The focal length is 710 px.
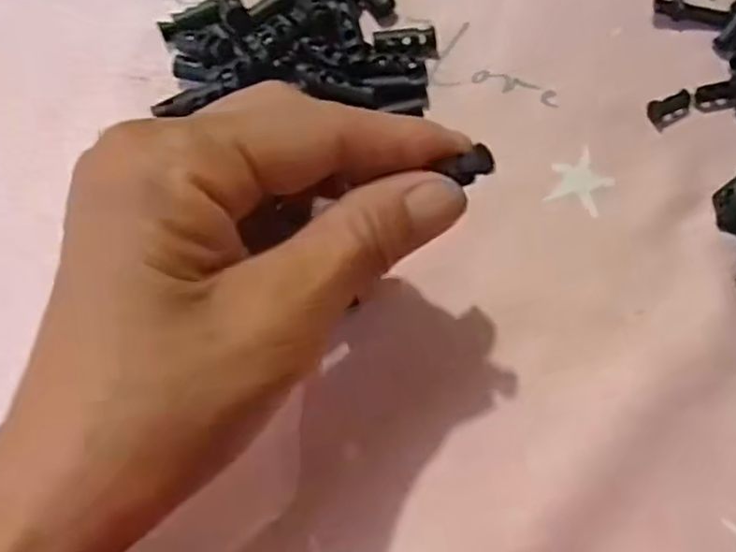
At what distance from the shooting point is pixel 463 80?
0.897 feet

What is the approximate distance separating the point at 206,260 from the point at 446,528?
125 millimetres

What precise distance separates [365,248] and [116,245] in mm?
56

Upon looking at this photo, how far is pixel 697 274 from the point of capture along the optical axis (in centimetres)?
24.9

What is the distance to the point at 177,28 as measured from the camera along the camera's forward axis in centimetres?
27.4

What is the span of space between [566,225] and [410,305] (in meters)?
0.07

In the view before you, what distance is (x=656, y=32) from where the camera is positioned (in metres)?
0.28

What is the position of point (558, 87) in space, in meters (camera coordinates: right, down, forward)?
(0.073, -0.072, 0.272)

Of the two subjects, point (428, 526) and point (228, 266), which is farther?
point (428, 526)

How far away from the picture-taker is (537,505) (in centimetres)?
22.8

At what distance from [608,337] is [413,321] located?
67 millimetres

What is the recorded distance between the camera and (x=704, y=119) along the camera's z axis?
0.27m

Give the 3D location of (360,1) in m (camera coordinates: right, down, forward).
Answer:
(-0.003, -0.109, 0.282)

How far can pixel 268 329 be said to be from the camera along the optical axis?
6.10 inches

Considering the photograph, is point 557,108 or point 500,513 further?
point 557,108

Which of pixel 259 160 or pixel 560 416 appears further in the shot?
pixel 560 416

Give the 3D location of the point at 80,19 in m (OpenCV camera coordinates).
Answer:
(-0.114, -0.102, 0.284)

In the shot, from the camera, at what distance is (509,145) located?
0.26 metres

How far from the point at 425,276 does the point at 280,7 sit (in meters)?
0.12

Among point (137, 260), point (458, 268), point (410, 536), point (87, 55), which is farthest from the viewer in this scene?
point (87, 55)

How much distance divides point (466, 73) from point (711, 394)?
0.15m

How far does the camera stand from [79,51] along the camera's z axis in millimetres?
281

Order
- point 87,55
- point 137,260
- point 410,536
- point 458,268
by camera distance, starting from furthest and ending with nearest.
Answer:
point 87,55, point 458,268, point 410,536, point 137,260
